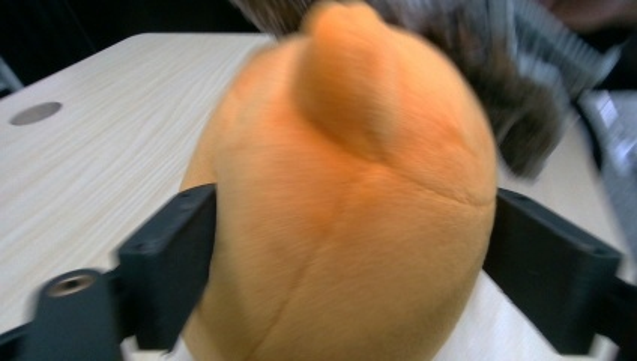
Taking depth into account, point (331, 170) and point (352, 47) are 1 inch apart.
distance from point (173, 300) to point (260, 38) is roughly 18 inches
Between point (331, 170) and point (260, 38), the object deeper in the scene is point (260, 38).
